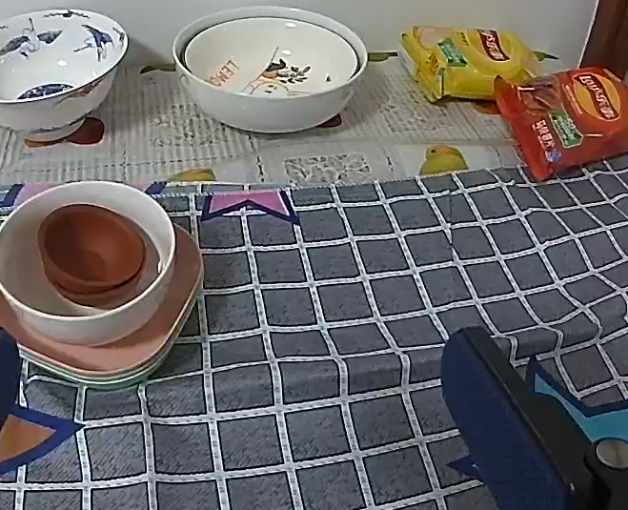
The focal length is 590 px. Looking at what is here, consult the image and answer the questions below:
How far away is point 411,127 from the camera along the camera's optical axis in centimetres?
60.6

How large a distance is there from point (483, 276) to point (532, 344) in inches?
3.15

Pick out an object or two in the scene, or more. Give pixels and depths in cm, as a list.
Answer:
- grey checked cloth (334,274): 46.2 cm
- yellow chip bag (464,60): 62.0 cm
- blue-and-white crane bowl (39,68): 56.4 cm
- pink plate (178,288): 38.5 cm
- wide white bowl (270,68): 63.2 cm
- red chip bag (574,115): 56.4 cm

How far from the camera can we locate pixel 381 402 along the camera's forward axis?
386 mm

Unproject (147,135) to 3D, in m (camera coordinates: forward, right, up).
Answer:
(0.552, -0.163, 0.116)

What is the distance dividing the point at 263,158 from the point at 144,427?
0.930 feet

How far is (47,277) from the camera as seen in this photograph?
36.2 cm

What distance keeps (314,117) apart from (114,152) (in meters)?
0.194

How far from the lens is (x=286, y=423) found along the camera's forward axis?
1.207 ft

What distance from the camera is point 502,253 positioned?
0.495 metres

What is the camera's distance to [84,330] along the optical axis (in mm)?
330

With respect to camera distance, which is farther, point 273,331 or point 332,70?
point 332,70

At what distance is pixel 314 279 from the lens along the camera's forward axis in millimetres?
456

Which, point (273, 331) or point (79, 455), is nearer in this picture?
point (79, 455)

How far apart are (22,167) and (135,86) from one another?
17.1 cm

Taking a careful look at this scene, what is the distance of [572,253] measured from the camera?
49.9 cm

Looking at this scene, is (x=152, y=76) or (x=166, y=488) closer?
(x=166, y=488)

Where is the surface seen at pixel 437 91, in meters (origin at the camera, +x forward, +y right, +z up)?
(0.616, 0.139, 0.174)
